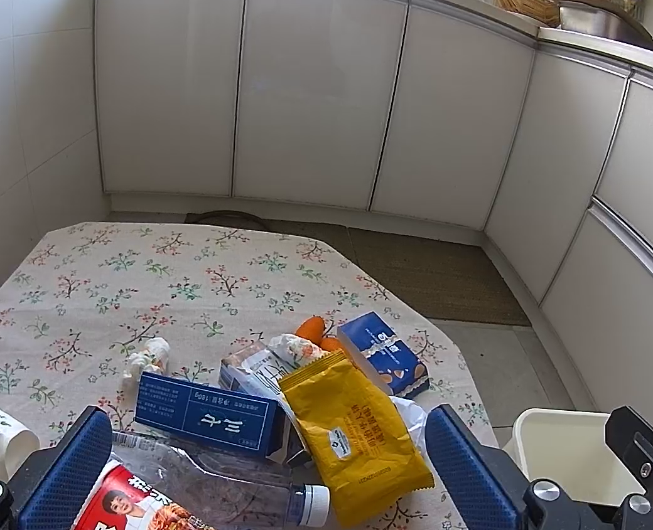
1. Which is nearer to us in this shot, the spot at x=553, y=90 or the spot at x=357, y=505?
The spot at x=357, y=505
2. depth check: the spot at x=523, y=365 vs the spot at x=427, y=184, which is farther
The spot at x=427, y=184
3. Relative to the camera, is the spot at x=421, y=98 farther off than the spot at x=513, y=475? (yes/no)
Yes
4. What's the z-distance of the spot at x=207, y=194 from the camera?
~1067 mm
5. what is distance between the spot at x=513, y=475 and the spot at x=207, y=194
~1094 mm
